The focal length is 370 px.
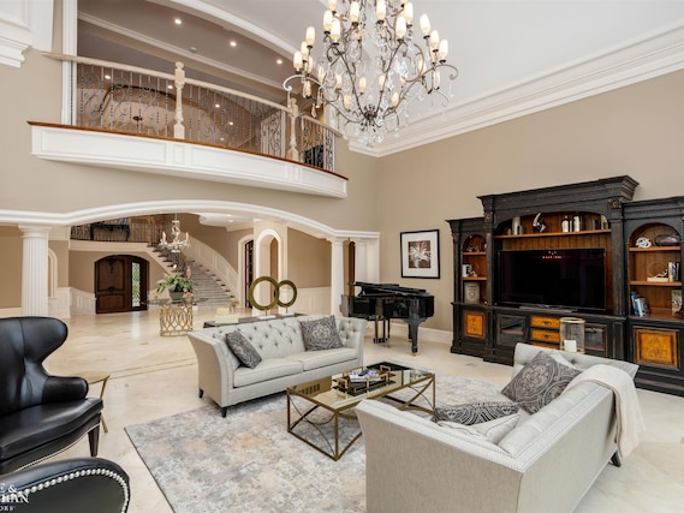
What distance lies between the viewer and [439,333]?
713cm

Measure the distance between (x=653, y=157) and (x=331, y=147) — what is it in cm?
514

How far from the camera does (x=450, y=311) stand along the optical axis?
274 inches

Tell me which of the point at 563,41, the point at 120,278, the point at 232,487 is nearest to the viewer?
the point at 232,487

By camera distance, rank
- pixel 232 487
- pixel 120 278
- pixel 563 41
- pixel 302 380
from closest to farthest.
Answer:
pixel 232 487
pixel 302 380
pixel 563 41
pixel 120 278

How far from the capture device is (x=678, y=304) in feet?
14.8

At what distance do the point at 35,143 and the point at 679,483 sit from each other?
7.01m

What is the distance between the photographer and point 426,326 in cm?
737

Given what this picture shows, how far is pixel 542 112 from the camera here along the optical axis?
19.1ft

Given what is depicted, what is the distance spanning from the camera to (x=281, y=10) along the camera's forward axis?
6.78m

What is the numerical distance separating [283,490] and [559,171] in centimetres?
559

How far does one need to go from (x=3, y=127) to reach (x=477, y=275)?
6949 millimetres

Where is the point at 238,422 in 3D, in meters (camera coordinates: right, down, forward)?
(-1.00, 1.61, 3.62)

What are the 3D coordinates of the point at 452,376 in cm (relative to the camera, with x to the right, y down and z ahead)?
(148, 161, 502)

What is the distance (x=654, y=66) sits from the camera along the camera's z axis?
4.81 m

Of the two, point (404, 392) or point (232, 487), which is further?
point (404, 392)

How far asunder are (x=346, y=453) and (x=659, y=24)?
20.1 ft

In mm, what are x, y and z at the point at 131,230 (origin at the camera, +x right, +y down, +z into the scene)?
(-7407, -930, 13086)

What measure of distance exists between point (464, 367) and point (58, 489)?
5270mm

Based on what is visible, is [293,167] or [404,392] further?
[293,167]

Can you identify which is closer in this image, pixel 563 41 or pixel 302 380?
pixel 302 380

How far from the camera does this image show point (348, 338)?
4.97 metres

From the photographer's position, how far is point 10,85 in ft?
14.4
